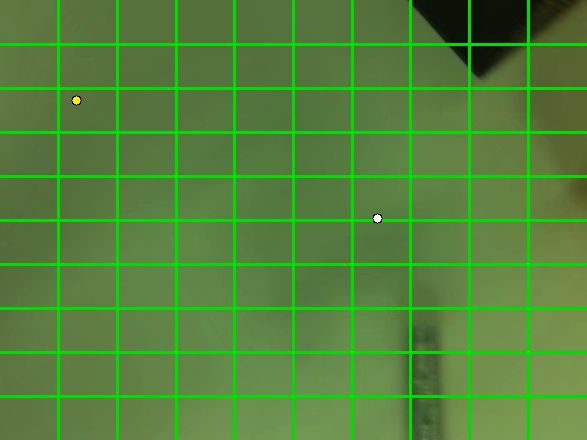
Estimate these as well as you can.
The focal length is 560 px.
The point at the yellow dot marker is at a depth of 11 inches.
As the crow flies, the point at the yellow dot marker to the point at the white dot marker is 6 inches.
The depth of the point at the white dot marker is 10 inches.
